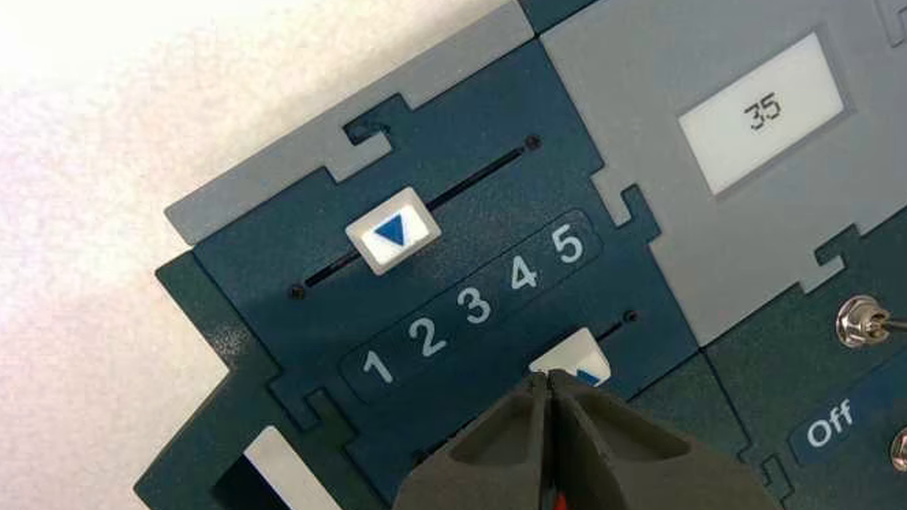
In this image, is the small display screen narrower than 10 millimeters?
No.

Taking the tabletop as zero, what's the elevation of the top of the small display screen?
About 85 millimeters.

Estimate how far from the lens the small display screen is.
About 171 millimeters.

